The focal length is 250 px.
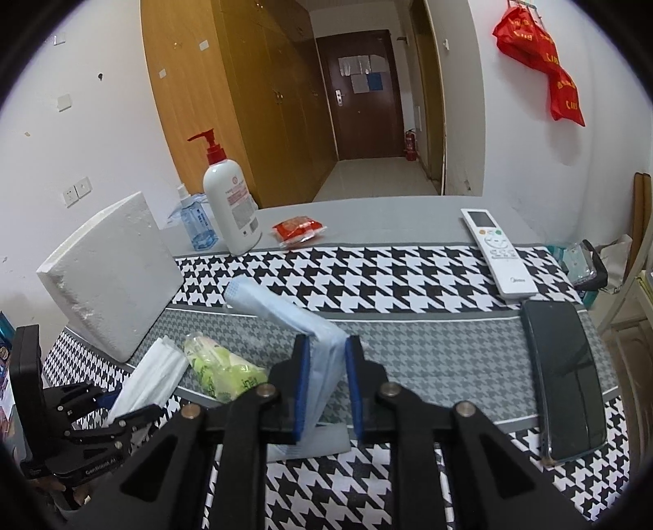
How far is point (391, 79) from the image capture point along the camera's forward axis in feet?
8.418

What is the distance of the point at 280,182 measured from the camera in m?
1.740

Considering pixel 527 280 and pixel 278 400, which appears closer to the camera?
pixel 278 400

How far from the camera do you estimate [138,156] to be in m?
1.054

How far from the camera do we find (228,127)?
116.2 cm

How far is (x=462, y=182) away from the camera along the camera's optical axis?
4.435 feet

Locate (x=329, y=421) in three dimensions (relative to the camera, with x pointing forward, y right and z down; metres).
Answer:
(0.167, 0.002, 0.109)

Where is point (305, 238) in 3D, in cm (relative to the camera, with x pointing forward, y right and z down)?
(35.2, -3.1, -5.6)

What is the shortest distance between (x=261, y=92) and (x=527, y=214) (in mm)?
1831

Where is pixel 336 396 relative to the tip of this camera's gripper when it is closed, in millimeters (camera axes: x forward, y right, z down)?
(53, 7, 58)

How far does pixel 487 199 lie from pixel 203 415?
51.9 centimetres

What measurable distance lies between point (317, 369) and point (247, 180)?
149.4 cm

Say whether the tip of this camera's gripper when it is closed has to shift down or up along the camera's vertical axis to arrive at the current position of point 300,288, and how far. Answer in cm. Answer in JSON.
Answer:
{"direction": "up", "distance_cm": 2.3}

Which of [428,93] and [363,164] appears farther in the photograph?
[363,164]

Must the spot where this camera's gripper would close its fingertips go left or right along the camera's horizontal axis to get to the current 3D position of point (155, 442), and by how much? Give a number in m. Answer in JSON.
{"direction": "left", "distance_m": 0.050}

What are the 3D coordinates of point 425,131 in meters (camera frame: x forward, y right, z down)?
(2.214, 1.066, -1.572)

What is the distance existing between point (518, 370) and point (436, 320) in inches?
3.75

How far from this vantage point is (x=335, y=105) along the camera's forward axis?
3001 mm

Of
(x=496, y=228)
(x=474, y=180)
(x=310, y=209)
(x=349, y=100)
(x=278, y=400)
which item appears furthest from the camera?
(x=349, y=100)

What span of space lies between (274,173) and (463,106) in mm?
1326

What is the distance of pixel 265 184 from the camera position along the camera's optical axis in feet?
4.989

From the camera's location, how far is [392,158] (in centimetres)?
329.6

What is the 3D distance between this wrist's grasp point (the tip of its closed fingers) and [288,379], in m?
0.049

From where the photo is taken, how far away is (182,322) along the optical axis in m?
0.281

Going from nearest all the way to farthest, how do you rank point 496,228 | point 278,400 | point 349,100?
point 278,400, point 496,228, point 349,100

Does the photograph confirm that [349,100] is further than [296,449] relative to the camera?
Yes

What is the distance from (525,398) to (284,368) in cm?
19.3
